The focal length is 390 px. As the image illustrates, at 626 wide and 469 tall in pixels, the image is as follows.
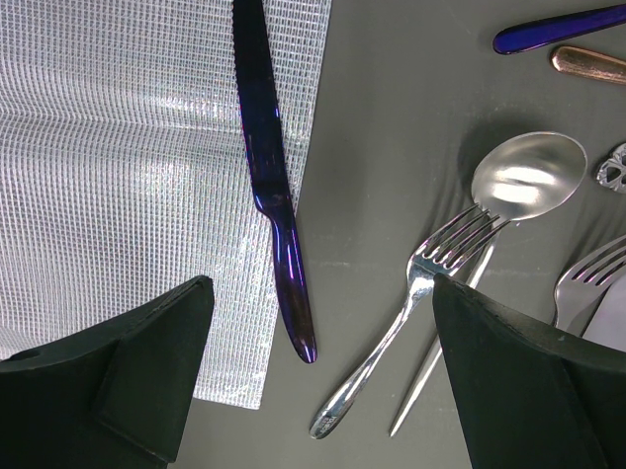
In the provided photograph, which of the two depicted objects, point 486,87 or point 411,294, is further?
point 411,294

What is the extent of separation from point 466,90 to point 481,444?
14.9cm

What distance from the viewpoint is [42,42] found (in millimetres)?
181

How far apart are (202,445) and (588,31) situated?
0.331 m

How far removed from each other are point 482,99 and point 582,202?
78 mm

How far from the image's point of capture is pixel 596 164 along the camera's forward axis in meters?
0.189

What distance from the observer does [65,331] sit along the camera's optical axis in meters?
0.243

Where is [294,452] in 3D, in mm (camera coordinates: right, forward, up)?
(-13, 273, -156)

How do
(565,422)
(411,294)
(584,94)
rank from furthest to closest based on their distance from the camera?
(411,294) → (584,94) → (565,422)

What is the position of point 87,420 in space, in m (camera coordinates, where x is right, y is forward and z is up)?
(-0.042, 0.072, -0.035)

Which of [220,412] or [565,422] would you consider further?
[220,412]

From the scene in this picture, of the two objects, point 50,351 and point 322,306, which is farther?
point 322,306

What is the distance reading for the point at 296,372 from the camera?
0.247m

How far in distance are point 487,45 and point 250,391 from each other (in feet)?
0.781

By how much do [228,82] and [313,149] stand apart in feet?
0.167

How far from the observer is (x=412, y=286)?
0.717 feet

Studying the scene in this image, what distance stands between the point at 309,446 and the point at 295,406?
0.127 ft

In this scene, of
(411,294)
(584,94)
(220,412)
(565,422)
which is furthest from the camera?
(220,412)

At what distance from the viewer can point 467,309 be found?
0.113m

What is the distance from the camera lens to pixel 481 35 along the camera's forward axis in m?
0.171

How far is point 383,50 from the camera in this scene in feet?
0.577

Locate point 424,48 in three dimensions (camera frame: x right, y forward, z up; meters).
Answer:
(0.051, 0.175, 0.085)

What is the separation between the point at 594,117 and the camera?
0.594 ft
